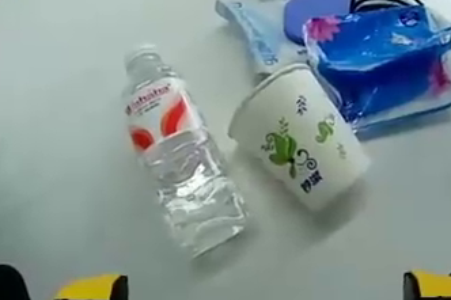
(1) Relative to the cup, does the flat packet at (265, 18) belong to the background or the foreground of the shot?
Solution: The background
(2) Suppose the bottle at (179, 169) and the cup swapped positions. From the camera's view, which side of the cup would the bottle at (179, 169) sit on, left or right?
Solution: Right
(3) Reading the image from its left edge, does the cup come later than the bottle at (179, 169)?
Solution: Yes
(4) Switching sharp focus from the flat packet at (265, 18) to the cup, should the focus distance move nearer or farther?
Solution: Nearer
